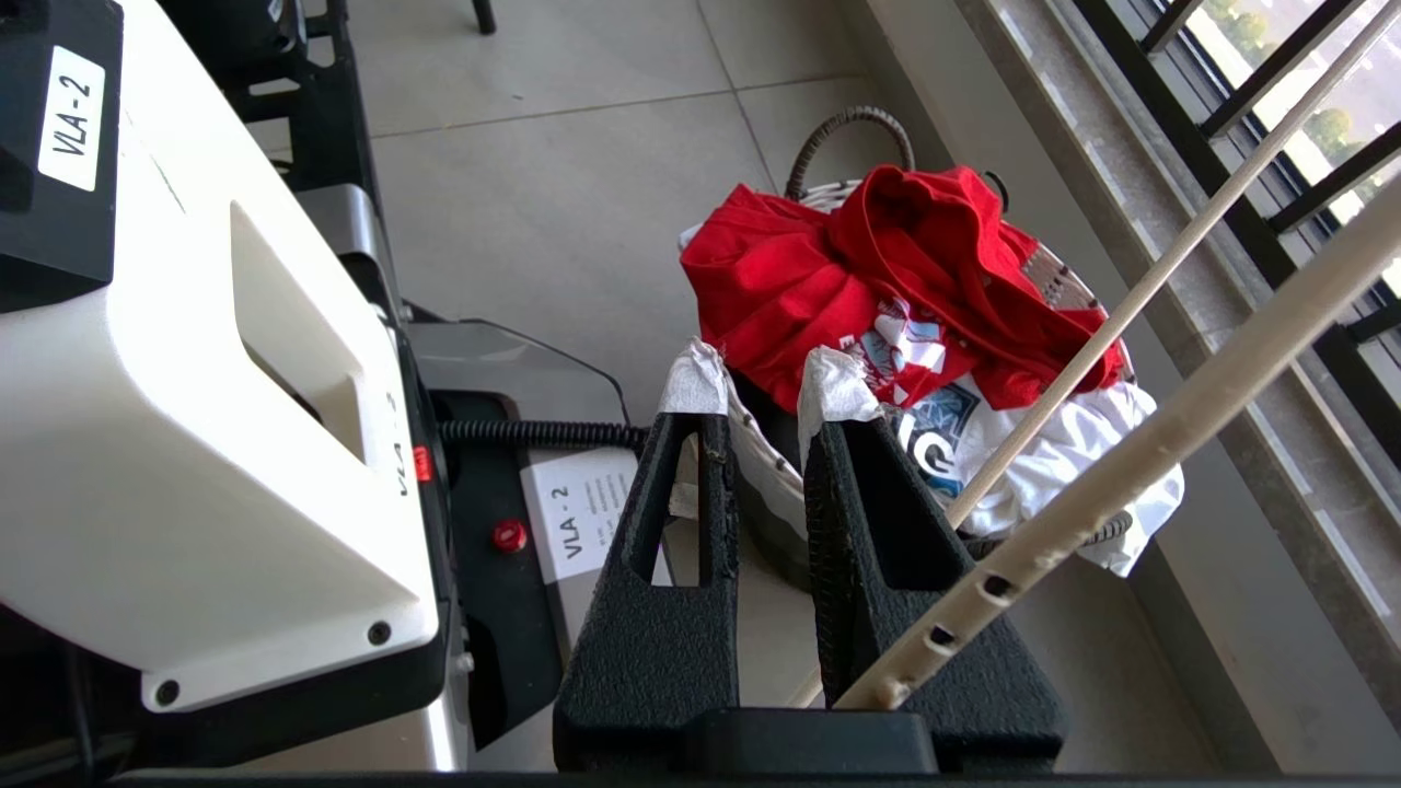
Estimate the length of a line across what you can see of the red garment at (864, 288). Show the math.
Real size: about 26.9 cm
Endpoints: (696, 291), (1035, 286)
Apparent size = sqrt((1035 - 696)^2 + (291 - 286)^2) = 339 px
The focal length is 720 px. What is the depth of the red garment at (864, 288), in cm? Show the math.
Depth = focal length * real size / apparent size = 720 * 26.9 / 339 = 57.1 cm
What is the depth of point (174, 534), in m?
0.23
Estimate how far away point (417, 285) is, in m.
0.98
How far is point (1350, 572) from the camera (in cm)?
62.6
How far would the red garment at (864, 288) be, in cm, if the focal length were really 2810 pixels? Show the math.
Depth = focal length * real size / apparent size = 2810 * 26.9 / 339 = 223.0 cm
